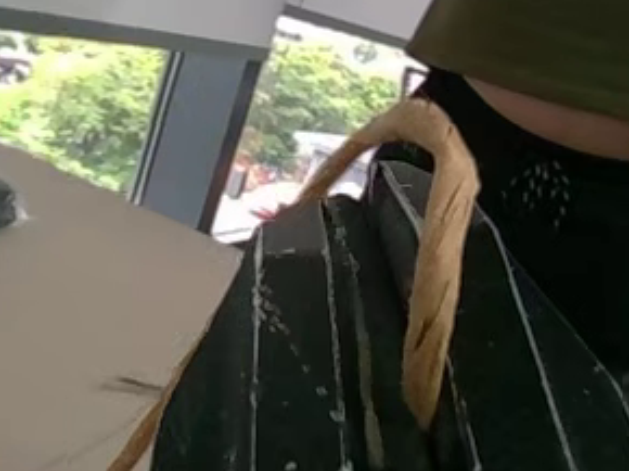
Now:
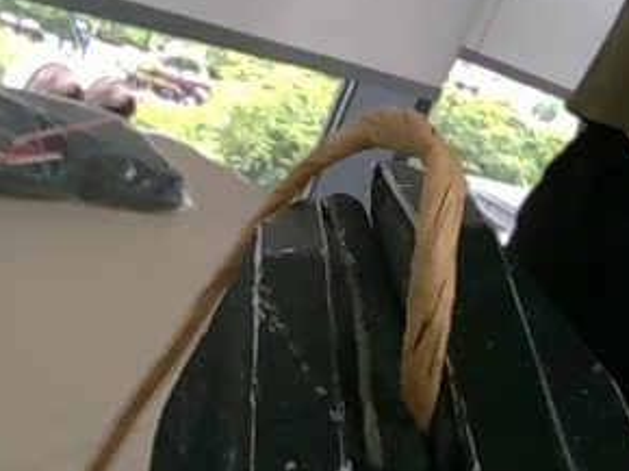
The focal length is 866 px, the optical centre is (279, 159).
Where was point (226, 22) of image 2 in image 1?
[45, 9]
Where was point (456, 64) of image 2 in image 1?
[280, 19]
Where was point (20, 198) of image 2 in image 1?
out of view
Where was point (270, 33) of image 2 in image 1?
[93, 15]
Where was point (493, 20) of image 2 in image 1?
out of view
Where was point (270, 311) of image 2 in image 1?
on the gripper
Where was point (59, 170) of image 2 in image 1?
out of view
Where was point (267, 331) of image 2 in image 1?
on the gripper
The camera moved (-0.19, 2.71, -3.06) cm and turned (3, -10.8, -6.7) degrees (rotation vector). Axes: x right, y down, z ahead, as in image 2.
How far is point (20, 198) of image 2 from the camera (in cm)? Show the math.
Same point in image 1: out of view, so can't triangulate
Depth ≈ 60.1 cm
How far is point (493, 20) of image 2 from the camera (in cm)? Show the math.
Same point in image 1: out of view, so can't triangulate
Depth ≈ 151.4 cm
